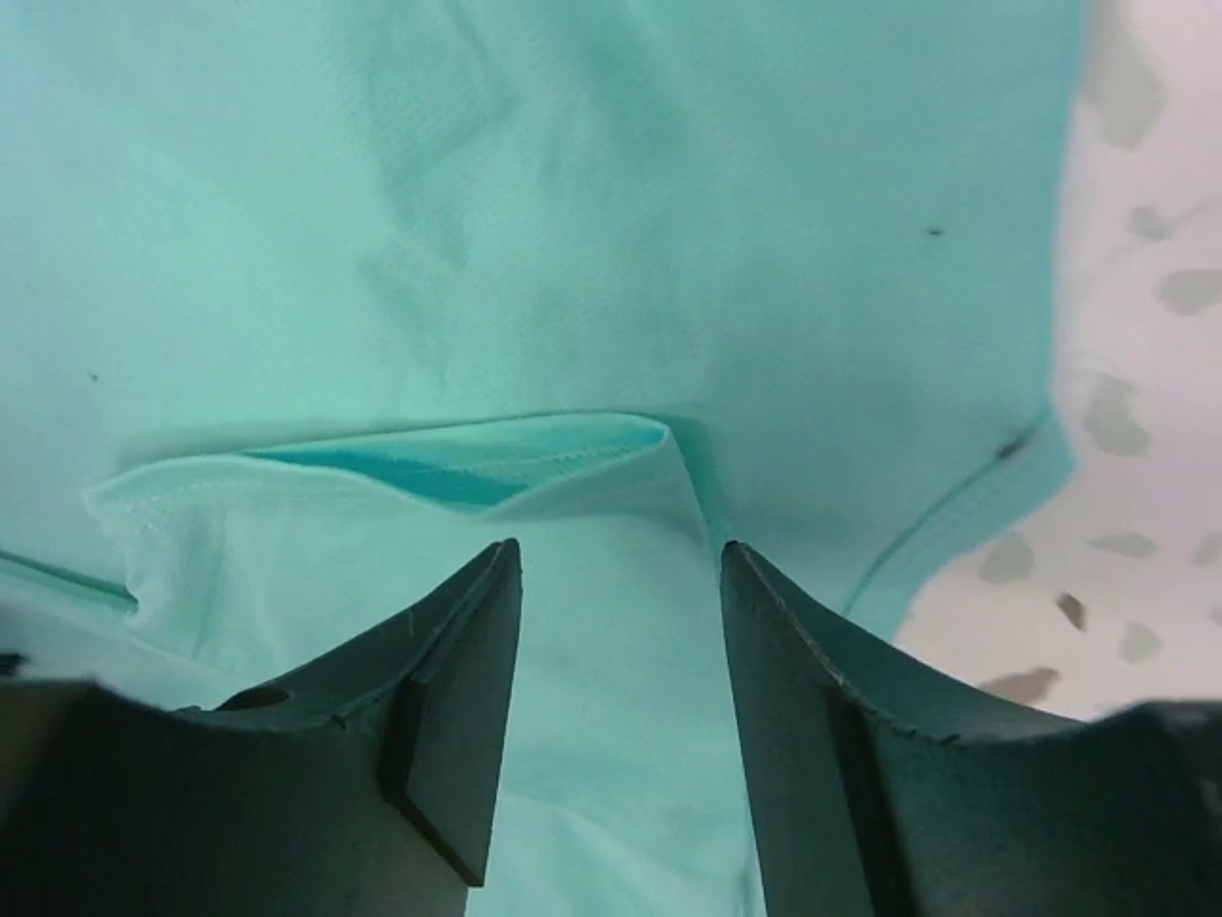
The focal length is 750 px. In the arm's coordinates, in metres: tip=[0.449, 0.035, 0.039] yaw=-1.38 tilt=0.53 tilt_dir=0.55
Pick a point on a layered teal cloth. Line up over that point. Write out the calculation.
Layered teal cloth: at (384, 287)
Where the gripper would land: (648, 495)
Error right in the image ≈ -0.060 m
Error up in the image ≈ 0.048 m
Image right, in the arm's axes = (cos(yaw), sin(yaw)) = (cos(-1.38), sin(-1.38)) = (0.190, -0.982)
Image up, in the arm's axes = (-sin(yaw), cos(yaw)) = (0.982, 0.190)
Move = error right × image right + error up × image up = -0.060 × (0.190, -0.982) + 0.048 × (0.982, 0.190) = (0.036, 0.068) m
New position = tip + move = (0.449, 0.035) + (0.036, 0.068) = (0.485, 0.103) m
Length of the move = √(0.036² + 0.068²) = 0.077 m
Lined up before the move (within 0.02 m)? 0.077 ≥ 0.02, so no
